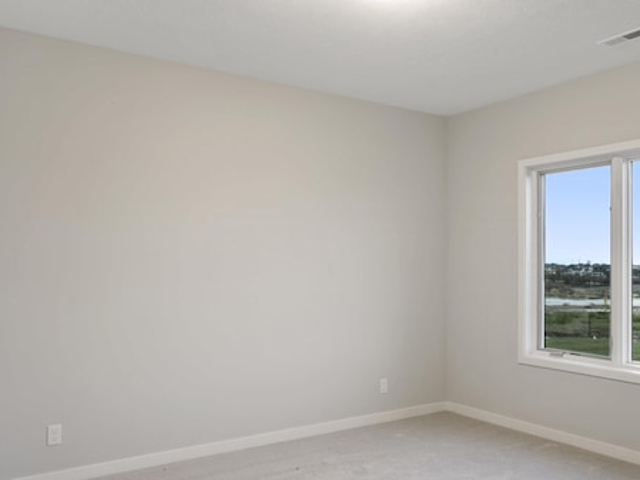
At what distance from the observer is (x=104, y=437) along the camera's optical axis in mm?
3750

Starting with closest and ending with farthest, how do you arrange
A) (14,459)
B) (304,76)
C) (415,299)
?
1. (14,459)
2. (304,76)
3. (415,299)

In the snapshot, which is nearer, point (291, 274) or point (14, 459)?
point (14, 459)

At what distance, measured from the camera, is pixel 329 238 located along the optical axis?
186 inches

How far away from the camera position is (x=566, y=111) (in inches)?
169

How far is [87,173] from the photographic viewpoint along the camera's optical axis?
375 centimetres

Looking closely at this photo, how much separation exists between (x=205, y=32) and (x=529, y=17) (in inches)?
73.1

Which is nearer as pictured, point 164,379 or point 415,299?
point 164,379

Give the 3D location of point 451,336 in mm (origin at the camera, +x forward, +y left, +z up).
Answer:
(5264, -1200, -886)

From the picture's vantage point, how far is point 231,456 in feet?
13.3

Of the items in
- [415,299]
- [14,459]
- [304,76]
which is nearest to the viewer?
[14,459]

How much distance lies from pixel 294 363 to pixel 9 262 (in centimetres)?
204

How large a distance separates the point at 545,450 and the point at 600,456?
1.20 feet

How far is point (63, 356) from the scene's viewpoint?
3.64 metres

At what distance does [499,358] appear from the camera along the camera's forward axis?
4756mm

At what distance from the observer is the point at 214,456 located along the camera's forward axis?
4052mm

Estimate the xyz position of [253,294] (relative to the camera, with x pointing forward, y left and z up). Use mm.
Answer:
(4337, 487, -398)

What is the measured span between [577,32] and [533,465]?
273 centimetres

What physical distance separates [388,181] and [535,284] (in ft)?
4.94

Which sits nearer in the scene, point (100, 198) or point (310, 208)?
point (100, 198)

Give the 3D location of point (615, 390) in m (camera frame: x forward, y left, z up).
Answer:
(3.89, -2.03, -1.04)

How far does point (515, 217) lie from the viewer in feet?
15.3

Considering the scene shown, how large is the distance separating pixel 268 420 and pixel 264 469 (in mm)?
603
